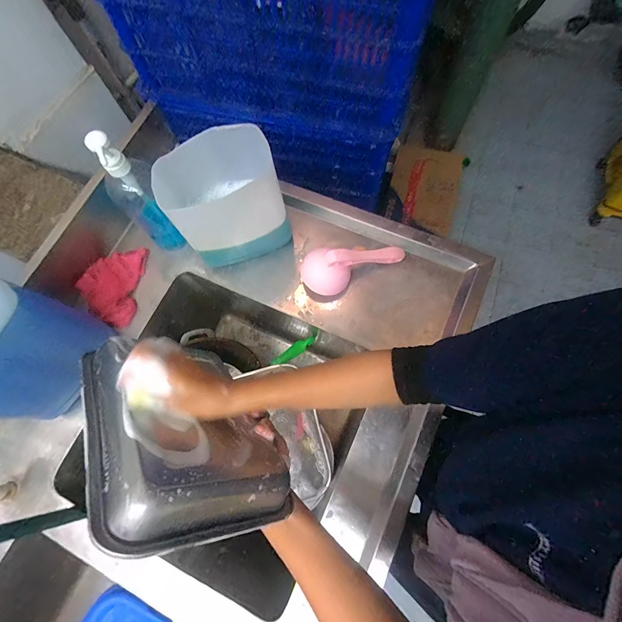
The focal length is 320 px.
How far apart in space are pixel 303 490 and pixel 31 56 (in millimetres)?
1089

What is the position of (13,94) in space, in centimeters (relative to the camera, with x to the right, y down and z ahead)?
(-63.5, -46.2, 70.4)

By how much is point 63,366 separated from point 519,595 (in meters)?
0.66

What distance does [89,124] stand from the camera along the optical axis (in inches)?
32.89

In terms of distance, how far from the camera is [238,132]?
498 millimetres

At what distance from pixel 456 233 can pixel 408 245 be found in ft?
0.29

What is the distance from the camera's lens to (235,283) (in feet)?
2.11

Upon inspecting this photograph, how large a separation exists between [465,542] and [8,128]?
109.2 centimetres

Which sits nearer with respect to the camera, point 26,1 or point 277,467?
point 277,467

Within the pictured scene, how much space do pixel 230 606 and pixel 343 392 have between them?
406mm

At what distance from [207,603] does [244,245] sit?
0.58 meters

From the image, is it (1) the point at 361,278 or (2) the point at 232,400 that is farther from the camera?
(1) the point at 361,278

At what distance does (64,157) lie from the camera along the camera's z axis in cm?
81.0

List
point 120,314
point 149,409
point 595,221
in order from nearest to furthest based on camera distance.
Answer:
point 149,409
point 595,221
point 120,314

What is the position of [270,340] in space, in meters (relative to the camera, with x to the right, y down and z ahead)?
(-0.111, 0.082, 0.898)

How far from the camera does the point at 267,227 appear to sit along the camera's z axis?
0.59 metres

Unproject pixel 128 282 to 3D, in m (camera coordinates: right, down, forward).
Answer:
(-0.363, -0.057, 0.647)

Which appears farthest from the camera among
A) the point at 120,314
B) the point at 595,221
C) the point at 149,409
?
the point at 120,314

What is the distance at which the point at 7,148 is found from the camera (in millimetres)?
717

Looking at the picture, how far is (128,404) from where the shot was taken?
1.105ft

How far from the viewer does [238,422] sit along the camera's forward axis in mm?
394

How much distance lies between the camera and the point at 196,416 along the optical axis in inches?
13.82

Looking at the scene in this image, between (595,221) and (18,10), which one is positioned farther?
(18,10)
